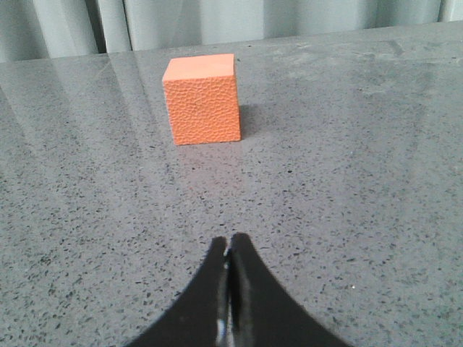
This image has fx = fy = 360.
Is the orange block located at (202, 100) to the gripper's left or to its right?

The orange block located at (202, 100)? left.

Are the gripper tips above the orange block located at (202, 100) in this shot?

No.

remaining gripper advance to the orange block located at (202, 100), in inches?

Still 7.7 inches.

